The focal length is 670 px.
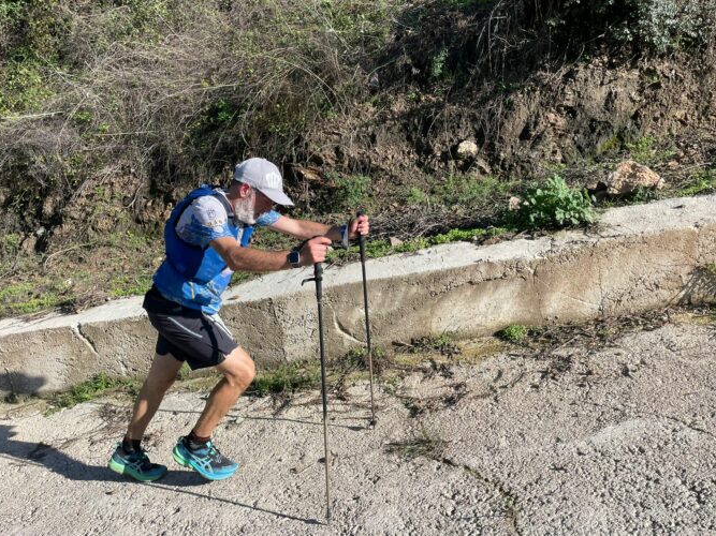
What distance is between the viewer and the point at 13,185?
26.3ft

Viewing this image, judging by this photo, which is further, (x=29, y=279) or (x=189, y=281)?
(x=29, y=279)

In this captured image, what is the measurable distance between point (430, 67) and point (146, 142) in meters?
3.28

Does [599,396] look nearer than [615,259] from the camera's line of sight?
Yes

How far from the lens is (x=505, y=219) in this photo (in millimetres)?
5351

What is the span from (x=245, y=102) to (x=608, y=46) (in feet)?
12.5

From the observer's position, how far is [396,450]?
12.5 feet

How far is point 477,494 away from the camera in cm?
332

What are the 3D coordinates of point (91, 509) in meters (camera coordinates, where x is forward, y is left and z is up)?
(3.77, 1.49, -1.36)

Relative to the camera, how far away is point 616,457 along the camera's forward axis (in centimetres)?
338

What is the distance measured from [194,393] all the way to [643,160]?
14.7 ft

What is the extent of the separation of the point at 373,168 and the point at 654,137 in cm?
278

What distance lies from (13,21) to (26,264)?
17.5ft

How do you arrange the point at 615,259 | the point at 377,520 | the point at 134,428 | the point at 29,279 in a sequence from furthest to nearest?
the point at 29,279 → the point at 615,259 → the point at 134,428 → the point at 377,520

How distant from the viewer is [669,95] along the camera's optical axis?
21.7 ft

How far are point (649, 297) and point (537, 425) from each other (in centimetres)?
158

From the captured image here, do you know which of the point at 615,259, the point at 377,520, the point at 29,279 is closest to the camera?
the point at 377,520

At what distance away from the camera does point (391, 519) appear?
3251 millimetres

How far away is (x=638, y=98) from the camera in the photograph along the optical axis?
6.62 meters

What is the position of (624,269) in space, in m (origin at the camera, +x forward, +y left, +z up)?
(4.72, -1.88, -0.01)

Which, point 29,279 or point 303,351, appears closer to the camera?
point 303,351

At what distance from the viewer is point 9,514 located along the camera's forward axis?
3.88 m

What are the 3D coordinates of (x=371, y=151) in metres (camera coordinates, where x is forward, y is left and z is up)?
(6.92, -0.14, 1.20)
